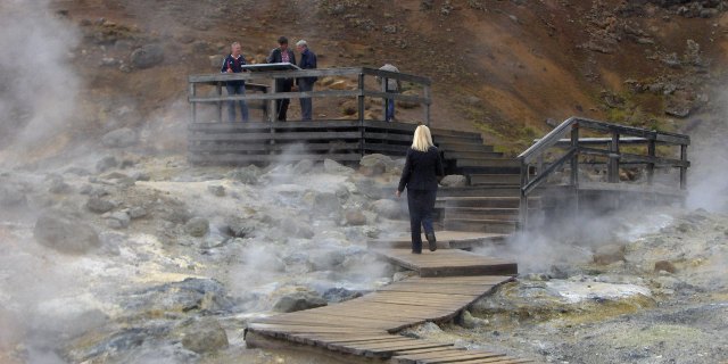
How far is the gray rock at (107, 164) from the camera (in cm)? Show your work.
Endpoints: (95, 168), (116, 159)
Physical size ≈ 35.6 cm
Size in the image = √((116 − 95)² + (168 − 159)²) = 23 px
Focal length ≈ 940 px
Distance = focal length × physical size ÷ size in the image = 940 × 35.6 ÷ 23 = 1455.0 cm
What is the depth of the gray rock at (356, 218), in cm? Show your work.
Endpoints: (344, 218), (366, 218)
Physical size ≈ 26.0 cm
Size in the image = 366 − 344 = 22 px
Distance = focal length × physical size ÷ size in the image = 940 × 26.0 ÷ 22 = 1110.9 cm
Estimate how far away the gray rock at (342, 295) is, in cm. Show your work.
Endpoints: (322, 296), (363, 291)
Physical size ≈ 34.1 cm
Size in the image = √((363 − 322)² + (296 − 291)²) = 41 px
Distance = focal length × physical size ÷ size in the image = 940 × 34.1 ÷ 41 = 781.8 cm
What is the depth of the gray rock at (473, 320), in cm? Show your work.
Endpoints: (461, 311), (486, 324)
Physical size ≈ 20.6 cm
Size in the image = √((486 − 461)² + (324 − 311)²) = 28 px
Distance = focal length × physical size ÷ size in the image = 940 × 20.6 ÷ 28 = 691.6 cm
